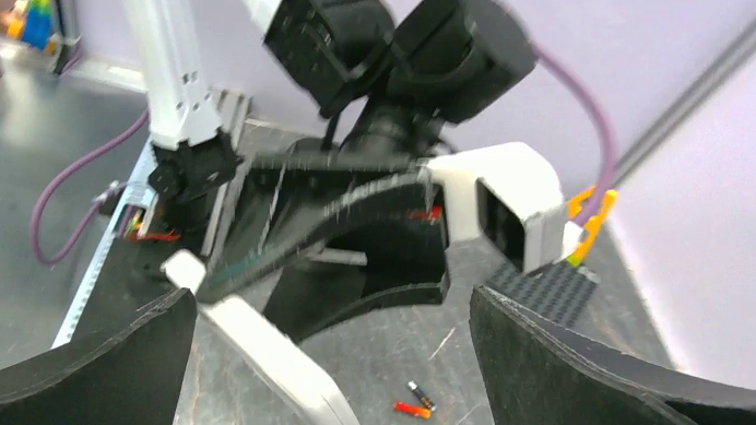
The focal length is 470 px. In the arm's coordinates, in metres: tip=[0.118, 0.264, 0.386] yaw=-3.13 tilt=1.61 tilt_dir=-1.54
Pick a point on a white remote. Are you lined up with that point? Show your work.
White remote: pixel (291, 373)
Going straight down, the gripper lands at: (292, 373)
Error right in the image ≈ -0.001 m
Error up in the image ≈ 0.000 m
Image right, in the arm's axes = (cos(yaw), sin(yaw)) = (cos(-3.13), sin(-3.13)) = (-1.000, -0.012)
Image up, in the arm's axes = (-sin(yaw), cos(yaw)) = (0.012, -1.000)
Move = error right * image right + error up * image up = -0.001 * (-1.000, -0.012) + 0.000 * (0.012, -1.000) = (0.001, 0.000) m
Goal = tip + move = (0.118, 0.264) + (0.001, 0.000) = (0.119, 0.264) m
Distance to move = sqrt(0.001^2 + 0.000^2) = 0.001 m
Lined up (within 0.02 m)? 0.001 < 0.02, so yes
